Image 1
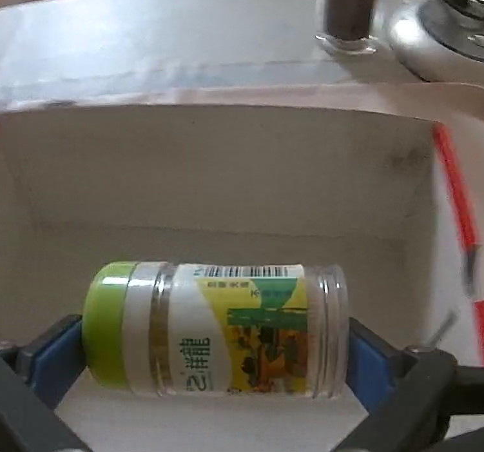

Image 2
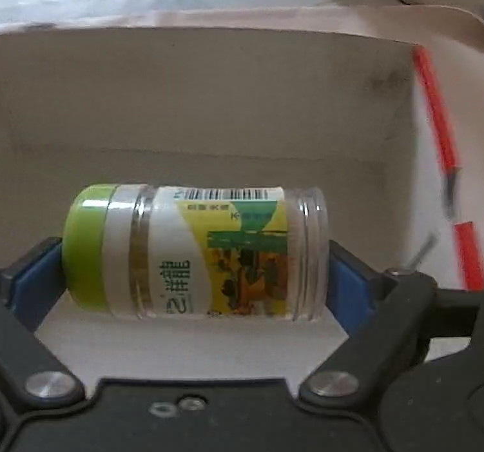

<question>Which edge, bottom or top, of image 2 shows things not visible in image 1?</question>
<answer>bottom</answer>
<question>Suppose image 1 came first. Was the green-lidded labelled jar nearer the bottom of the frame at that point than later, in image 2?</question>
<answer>yes</answer>
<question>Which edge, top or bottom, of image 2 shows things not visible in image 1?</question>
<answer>bottom</answer>
